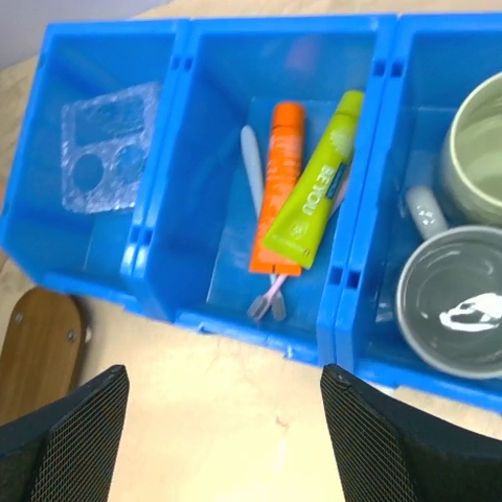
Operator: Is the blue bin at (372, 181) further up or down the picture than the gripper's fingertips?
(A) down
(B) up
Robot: B
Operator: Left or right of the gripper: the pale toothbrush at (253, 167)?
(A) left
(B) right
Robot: B
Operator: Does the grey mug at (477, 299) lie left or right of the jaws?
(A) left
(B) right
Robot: B
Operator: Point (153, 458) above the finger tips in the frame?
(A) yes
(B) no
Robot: B
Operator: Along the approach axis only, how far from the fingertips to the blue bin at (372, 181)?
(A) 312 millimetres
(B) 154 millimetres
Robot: B
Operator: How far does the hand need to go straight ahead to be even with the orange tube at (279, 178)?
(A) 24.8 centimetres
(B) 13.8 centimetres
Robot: A
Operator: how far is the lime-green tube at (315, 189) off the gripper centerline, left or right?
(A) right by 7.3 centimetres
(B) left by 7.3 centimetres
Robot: A
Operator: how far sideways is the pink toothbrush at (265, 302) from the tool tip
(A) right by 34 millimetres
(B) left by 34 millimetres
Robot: A
